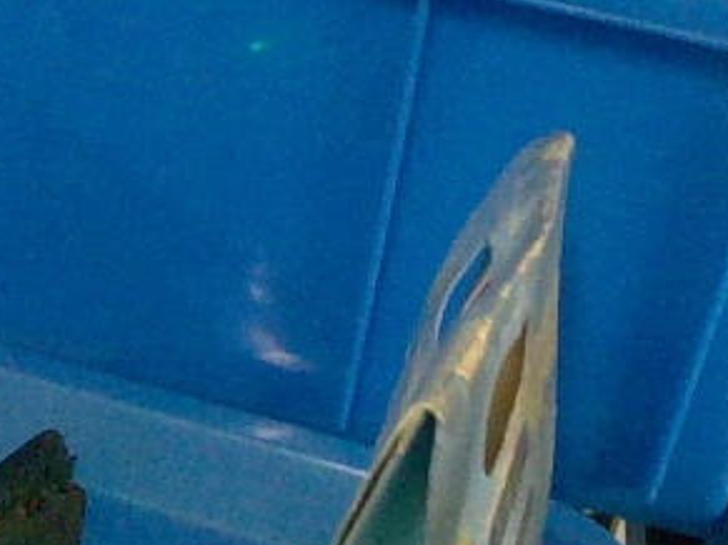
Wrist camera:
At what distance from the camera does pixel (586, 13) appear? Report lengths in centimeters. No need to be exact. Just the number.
25
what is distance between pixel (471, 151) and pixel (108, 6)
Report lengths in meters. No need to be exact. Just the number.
0.11
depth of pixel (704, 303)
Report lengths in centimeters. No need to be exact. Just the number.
29
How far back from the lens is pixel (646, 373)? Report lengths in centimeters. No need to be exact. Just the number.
30
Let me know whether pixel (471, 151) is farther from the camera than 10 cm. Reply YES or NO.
YES.
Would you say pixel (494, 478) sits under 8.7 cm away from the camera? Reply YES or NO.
NO.
